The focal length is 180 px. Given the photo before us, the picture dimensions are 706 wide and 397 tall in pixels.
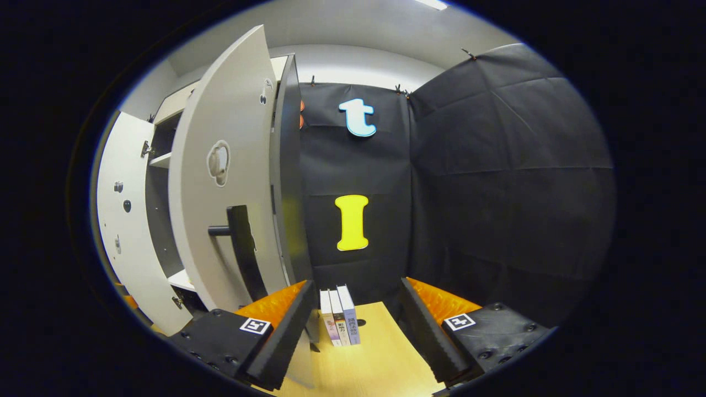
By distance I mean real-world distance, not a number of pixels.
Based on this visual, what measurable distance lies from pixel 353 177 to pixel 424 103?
639 millimetres

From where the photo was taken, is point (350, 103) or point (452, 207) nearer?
point (452, 207)

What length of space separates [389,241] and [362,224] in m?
0.201

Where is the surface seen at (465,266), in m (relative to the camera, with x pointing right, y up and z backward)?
(0.462, -0.299, -0.582)

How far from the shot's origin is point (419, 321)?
3.11 inches

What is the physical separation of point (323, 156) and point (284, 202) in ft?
1.880

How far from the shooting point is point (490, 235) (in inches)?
18.89

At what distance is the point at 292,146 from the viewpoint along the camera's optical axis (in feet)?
1.495

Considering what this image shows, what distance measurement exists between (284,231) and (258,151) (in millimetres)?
181

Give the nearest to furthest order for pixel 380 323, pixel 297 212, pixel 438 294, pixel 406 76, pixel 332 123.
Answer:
1. pixel 438 294
2. pixel 297 212
3. pixel 380 323
4. pixel 332 123
5. pixel 406 76

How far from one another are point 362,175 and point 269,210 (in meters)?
0.658

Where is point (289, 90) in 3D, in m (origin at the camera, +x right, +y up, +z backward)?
(-0.174, 0.347, -0.356)

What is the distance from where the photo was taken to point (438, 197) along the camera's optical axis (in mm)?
766

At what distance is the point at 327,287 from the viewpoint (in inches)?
34.29

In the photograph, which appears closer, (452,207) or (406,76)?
(452,207)

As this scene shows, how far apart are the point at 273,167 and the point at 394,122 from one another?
2.913ft

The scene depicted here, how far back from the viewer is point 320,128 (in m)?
0.846

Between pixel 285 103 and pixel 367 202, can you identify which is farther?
pixel 367 202

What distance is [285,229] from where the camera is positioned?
33.1cm

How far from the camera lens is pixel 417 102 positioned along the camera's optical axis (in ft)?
2.776

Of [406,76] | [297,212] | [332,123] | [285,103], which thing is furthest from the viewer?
[406,76]

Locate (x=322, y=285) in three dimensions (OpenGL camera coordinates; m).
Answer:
(-0.173, -0.514, -0.864)

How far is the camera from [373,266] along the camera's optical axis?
0.937m
